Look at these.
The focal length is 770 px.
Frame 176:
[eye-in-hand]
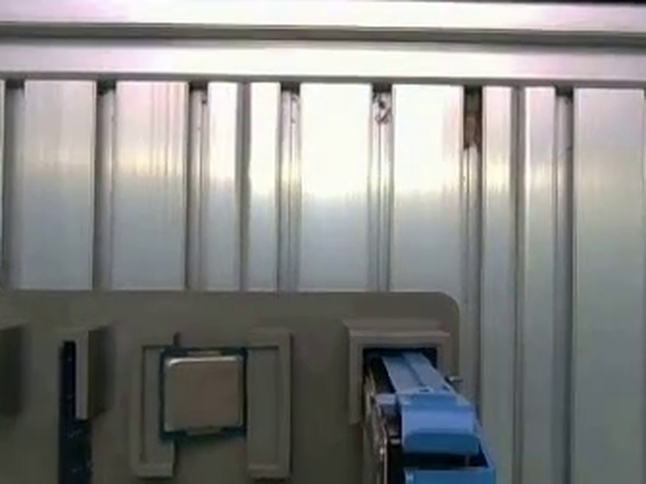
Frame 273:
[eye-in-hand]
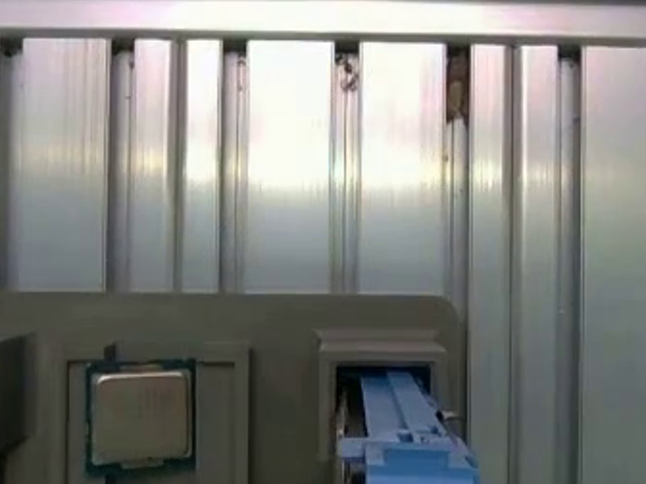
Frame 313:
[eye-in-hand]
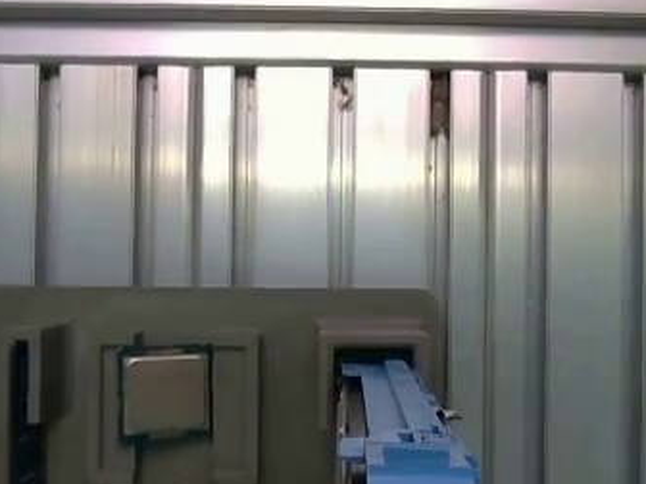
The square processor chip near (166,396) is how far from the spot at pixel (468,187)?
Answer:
146 mm
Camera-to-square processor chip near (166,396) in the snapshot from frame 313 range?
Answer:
293 mm
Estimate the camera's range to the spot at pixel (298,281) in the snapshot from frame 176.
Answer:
332 mm
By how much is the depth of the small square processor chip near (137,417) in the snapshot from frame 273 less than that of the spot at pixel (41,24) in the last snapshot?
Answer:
63 mm
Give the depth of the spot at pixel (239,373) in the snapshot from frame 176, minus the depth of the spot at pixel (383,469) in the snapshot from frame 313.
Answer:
180 mm
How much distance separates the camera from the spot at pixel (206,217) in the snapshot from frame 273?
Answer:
273 mm
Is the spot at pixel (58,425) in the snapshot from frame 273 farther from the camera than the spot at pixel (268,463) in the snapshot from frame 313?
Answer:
no
